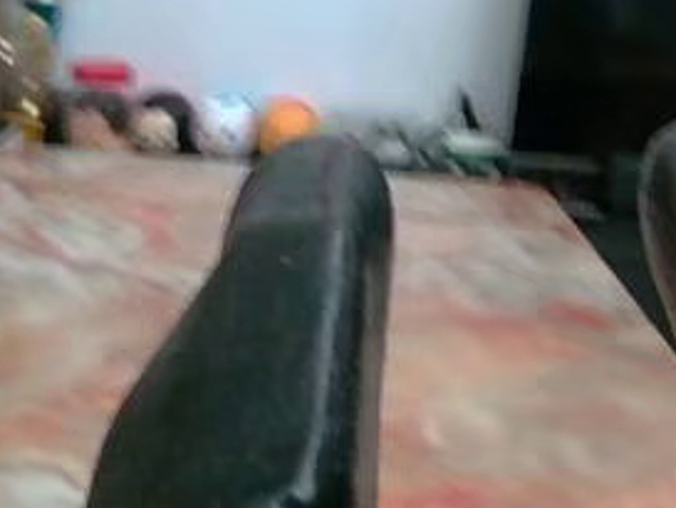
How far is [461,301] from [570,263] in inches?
5.54

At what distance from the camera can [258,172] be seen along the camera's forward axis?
3.70 inches

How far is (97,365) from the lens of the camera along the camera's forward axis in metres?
0.565

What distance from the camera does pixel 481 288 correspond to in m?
0.733

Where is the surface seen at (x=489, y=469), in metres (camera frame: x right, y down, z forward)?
(0.072, 0.103, 0.488)

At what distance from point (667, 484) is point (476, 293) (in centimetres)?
25.5

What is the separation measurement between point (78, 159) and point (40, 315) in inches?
15.36

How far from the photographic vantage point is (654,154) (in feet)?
0.333

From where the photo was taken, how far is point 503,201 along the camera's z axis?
0.960 meters

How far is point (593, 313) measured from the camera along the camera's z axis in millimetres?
700

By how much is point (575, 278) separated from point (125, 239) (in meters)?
0.348

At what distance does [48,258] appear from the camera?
0.722m

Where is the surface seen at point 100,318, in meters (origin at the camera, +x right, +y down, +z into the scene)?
(-0.147, 0.038, 0.628)

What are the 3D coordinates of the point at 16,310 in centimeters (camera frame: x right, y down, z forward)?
(-20.0, 3.4, 63.0)

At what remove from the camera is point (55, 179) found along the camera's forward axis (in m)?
0.919

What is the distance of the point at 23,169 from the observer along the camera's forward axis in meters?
0.944
